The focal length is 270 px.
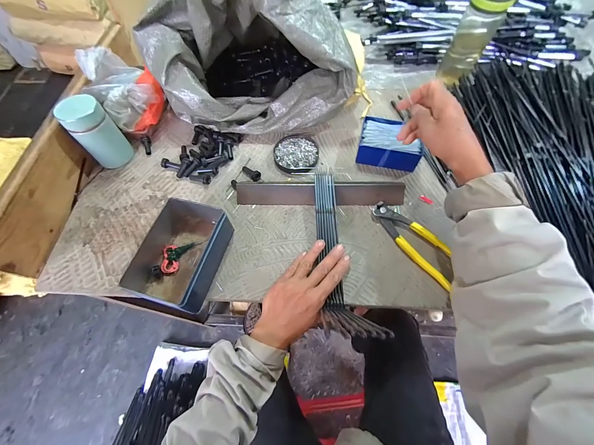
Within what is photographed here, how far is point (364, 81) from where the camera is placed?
0.609 metres

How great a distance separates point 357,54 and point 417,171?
30.0 cm

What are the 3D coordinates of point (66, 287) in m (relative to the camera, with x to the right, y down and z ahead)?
(-0.364, 0.103, 0.418)

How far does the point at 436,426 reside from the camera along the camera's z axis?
459 millimetres

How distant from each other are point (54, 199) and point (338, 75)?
21.05 inches

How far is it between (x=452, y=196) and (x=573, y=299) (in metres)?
0.152

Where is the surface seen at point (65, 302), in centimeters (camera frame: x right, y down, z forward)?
(-116.1, 39.9, 132.8)

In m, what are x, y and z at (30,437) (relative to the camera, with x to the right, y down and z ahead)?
(-1.092, 0.884, 1.088)

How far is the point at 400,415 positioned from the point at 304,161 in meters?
0.493

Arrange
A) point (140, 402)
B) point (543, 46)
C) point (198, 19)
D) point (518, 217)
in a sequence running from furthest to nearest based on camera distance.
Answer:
point (140, 402) → point (543, 46) → point (198, 19) → point (518, 217)

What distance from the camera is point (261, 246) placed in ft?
1.397

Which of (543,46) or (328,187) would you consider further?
(543,46)

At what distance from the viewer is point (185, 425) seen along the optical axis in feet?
0.972

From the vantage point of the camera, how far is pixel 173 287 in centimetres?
40.2

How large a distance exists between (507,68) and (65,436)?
185.3 cm

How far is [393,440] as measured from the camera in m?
0.468

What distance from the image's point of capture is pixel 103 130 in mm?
458

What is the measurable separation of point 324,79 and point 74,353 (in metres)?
1.517

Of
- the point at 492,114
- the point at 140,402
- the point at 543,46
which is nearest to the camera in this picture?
the point at 492,114

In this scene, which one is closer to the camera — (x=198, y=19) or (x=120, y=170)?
(x=198, y=19)

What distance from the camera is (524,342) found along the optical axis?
0.840 feet

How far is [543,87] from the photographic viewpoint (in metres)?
0.489

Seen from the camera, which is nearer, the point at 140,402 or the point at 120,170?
the point at 120,170
